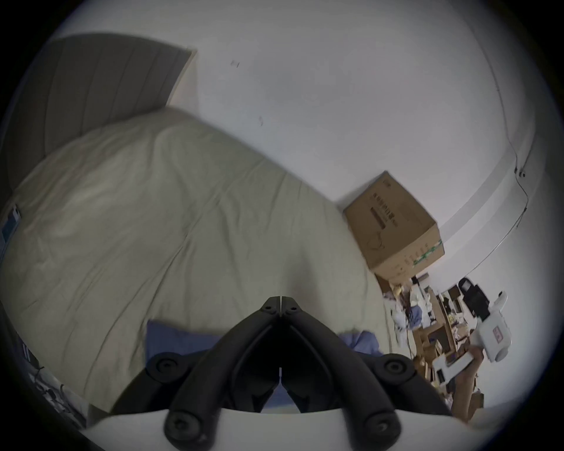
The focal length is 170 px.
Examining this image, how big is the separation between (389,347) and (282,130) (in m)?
1.292

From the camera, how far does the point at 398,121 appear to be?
81.9 cm

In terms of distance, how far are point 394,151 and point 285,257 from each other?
3.791 feet

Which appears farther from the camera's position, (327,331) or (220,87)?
(220,87)

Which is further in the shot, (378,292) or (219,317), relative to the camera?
(378,292)

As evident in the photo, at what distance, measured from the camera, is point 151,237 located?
10.36 inches

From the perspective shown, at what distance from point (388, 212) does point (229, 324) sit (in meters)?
1.095

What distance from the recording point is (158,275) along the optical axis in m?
0.234

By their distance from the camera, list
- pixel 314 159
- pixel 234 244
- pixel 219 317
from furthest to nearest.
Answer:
pixel 314 159 > pixel 234 244 > pixel 219 317

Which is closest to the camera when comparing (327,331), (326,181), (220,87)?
(327,331)

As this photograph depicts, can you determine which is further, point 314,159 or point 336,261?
point 314,159

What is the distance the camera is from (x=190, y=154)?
50.6 centimetres

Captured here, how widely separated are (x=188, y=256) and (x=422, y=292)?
166.9cm

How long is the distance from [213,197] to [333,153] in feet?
2.897

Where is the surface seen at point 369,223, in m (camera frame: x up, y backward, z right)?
(0.018, -1.061, 0.606)

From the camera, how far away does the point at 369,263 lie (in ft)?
3.025

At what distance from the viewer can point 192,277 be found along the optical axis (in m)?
0.278

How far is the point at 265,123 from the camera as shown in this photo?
0.872 metres

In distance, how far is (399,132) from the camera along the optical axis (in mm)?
873

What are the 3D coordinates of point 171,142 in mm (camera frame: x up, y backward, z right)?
(309, -475, -407)

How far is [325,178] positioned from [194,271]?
1.079 meters

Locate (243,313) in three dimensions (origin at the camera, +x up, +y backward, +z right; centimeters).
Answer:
(-17.3, -29.7, -7.8)

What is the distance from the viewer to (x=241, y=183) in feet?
1.959
